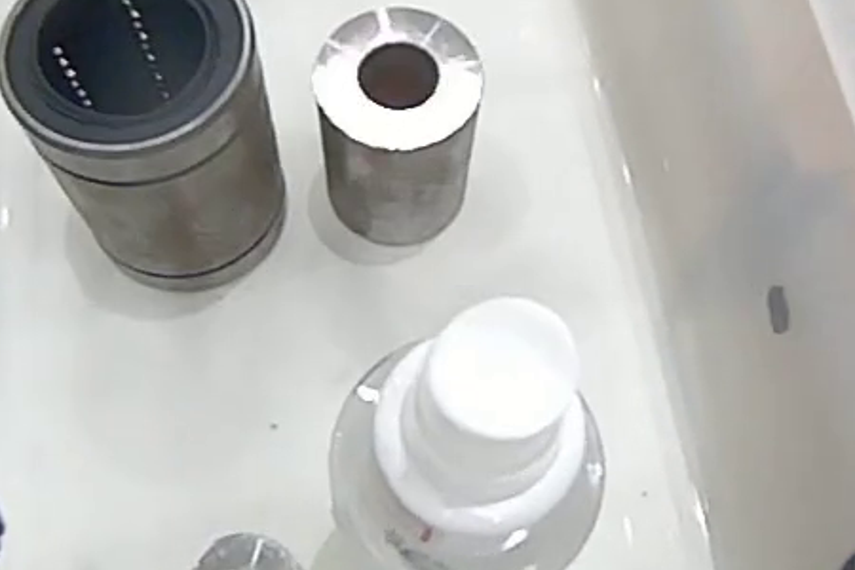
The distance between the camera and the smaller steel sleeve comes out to 8 inches.
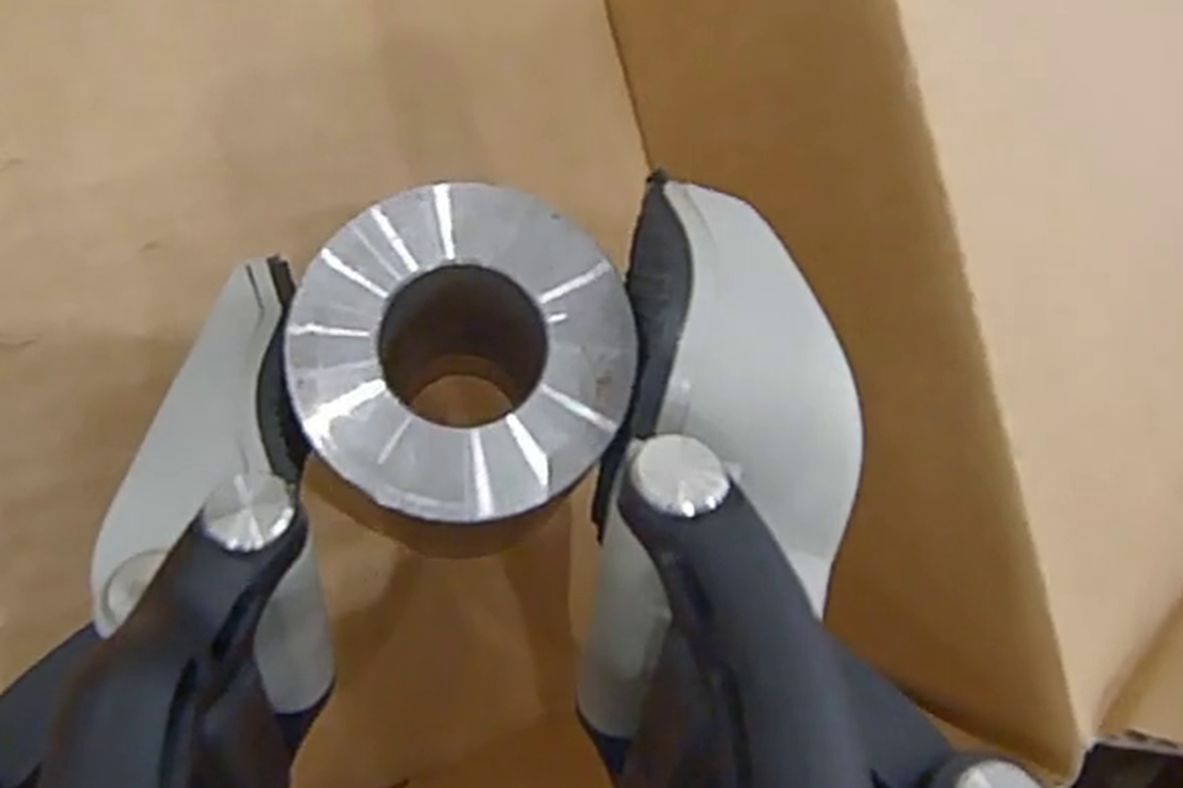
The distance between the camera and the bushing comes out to 4 inches.
